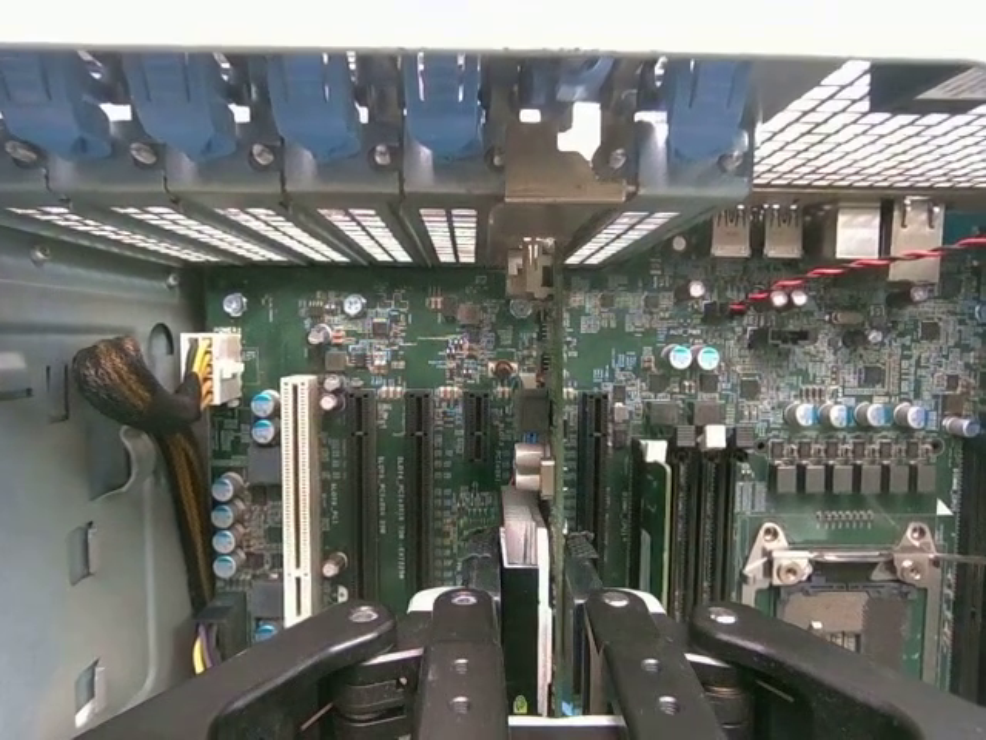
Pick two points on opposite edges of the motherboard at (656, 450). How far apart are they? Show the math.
True span ≈ 27.5 cm
Edges: (212, 420), (962, 471)
Span in the image = √((962 − 212)² + (471 − 420)²) = 752 px
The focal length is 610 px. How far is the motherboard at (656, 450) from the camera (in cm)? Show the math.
Distance from the camera = focal length × true span / span in the image = 610 × 27.5 / 752 = 22.3 cm
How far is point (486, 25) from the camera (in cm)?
6.3
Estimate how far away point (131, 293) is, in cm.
17.9
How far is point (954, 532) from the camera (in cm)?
22.5
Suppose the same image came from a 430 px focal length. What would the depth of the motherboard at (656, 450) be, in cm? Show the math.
Distance from the camera = focal length × true span / span in the image = 430 × 27.5 / 752 = 15.7 cm
